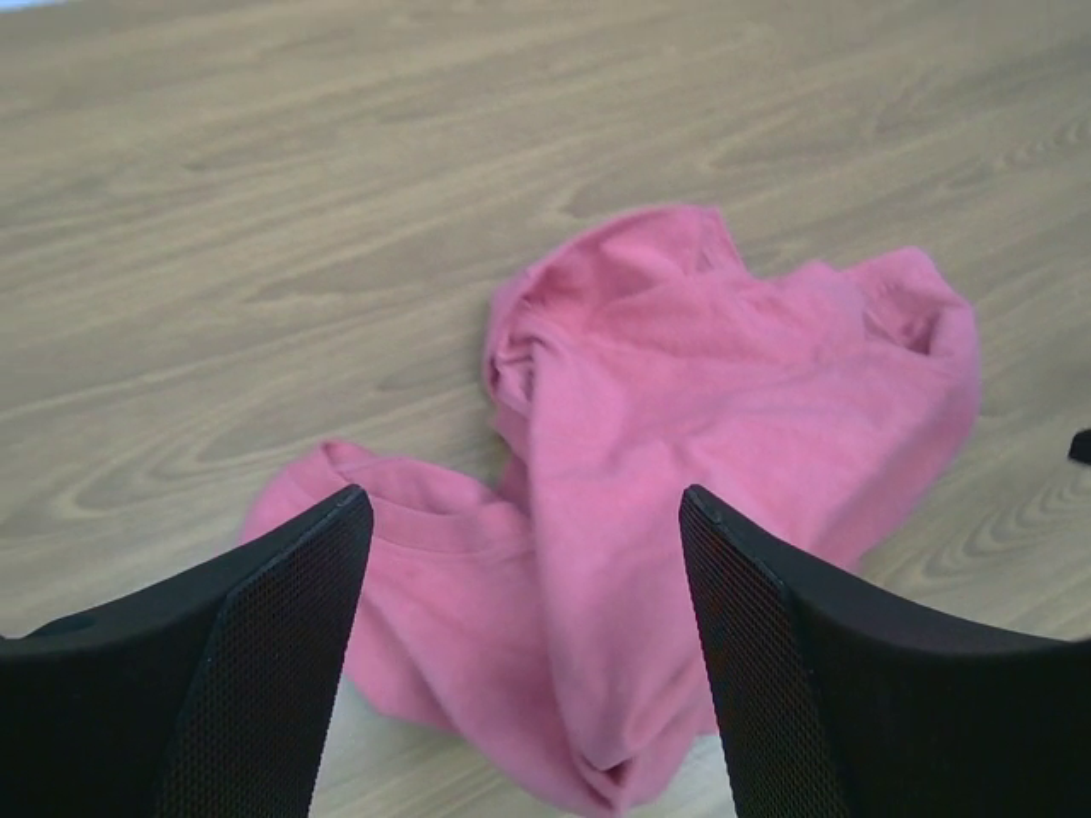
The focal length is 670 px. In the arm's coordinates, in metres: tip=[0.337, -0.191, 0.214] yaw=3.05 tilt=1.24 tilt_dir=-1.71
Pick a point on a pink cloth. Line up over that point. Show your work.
Pink cloth: pixel (524, 621)
Where the gripper would land: (486, 584)
Gap right in the picture ~ 0.016 m
Gap up in the picture ~ -0.016 m
Picture right, in the arm's axes = (cos(yaw), sin(yaw)) = (cos(3.05), sin(3.05)) = (-0.996, 0.091)
Picture up, in the arm's axes = (-sin(yaw), cos(yaw)) = (-0.091, -0.996)
Move = gap right * picture right + gap up * picture up = 0.016 * (-0.996, 0.091) + (-0.016) * (-0.091, -0.996) = (-0.014, 0.017) m
Target = tip + move = (0.337, -0.191) + (-0.014, 0.017) = (0.323, -0.174) m
Distance to move = sqrt((-0.014)**2 + 0.017**2) = 0.022 m
Lined up already (within 0.02 m)? 0.022 >= 0.02, so no
